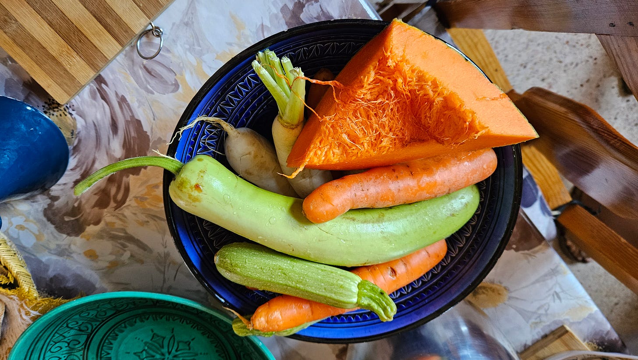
[request] Let me know the depth of the zucchini stem at pixel column 128, row 165. In cm, please.
[reply] 35.5 cm
[request] Estimate the camera's range to the pumpkin wedge. In cm, please.
[reply] 36.3 cm
[request] What depth would a depth sensor at the camera report for the blue ceramic bowl at pixel column 258, row 114 (cm)?
[reply] 40.5 cm
[request] camera to the small carrot at pixel column 373, row 274 distance pls
In cm, please.
[reply] 40.7 cm
[request] Which object, pixel column 524, row 299 or pixel column 395, row 209, has more distance to the camera?
[reply] Pixel column 524, row 299
